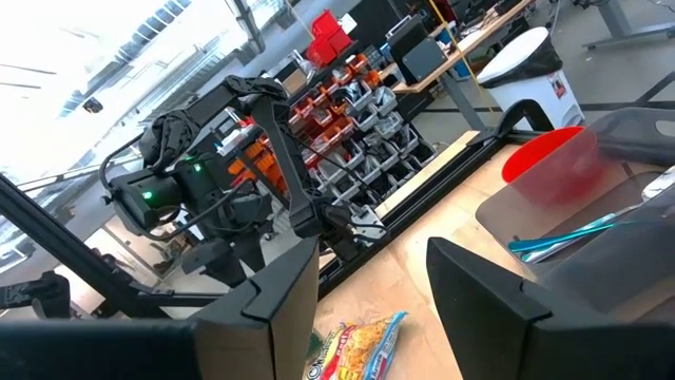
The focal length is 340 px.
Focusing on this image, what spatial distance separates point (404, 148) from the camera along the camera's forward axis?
2.276 m

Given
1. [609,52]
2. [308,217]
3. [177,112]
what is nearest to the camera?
[177,112]

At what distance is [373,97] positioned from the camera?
219.1 cm

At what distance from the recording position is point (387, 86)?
8.170ft

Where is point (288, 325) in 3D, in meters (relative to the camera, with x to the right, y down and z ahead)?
(-0.010, 0.027, 0.068)

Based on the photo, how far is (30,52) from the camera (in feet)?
10.020

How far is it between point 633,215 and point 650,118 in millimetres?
138

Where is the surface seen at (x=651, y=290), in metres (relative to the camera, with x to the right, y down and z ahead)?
(0.258, 0.081, 0.279)

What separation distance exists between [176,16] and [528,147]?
4.170 m

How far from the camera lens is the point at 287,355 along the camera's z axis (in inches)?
2.69

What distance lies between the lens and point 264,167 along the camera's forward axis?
2576mm

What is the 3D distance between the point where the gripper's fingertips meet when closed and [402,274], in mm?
458

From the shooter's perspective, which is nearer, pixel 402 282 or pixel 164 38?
pixel 402 282

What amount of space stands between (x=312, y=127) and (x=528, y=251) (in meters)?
1.996

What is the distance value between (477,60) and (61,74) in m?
4.299

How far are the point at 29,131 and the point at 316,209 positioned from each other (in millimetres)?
4432

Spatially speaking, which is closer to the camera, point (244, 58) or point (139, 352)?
point (139, 352)

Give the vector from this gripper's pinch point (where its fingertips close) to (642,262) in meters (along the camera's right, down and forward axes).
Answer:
(0.236, 0.038, 0.165)

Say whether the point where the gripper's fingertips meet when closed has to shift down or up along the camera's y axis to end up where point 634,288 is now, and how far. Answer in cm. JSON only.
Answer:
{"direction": "down", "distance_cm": 6.1}

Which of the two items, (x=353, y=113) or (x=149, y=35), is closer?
(x=353, y=113)

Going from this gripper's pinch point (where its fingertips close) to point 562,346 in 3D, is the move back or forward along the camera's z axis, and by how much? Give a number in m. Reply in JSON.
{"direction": "back", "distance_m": 0.059}

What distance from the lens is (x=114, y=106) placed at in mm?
4151

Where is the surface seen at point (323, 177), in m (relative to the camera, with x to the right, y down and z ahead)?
(-0.109, -0.097, 2.296)

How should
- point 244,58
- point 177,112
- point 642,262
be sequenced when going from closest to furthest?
point 642,262, point 177,112, point 244,58

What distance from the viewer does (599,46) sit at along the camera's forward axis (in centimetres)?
262.3

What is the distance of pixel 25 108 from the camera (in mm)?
3371

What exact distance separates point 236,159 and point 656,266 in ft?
8.470
